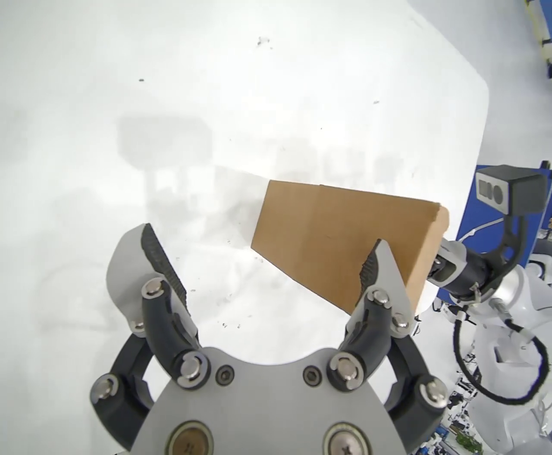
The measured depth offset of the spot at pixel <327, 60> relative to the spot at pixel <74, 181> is 0.08 m.
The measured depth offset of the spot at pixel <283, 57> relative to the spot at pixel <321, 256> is 0.04 m.
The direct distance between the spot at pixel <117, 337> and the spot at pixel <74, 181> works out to 0.14 m.
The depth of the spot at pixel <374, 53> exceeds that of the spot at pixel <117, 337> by 0.07 m.
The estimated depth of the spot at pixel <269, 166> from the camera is 0.22 m.
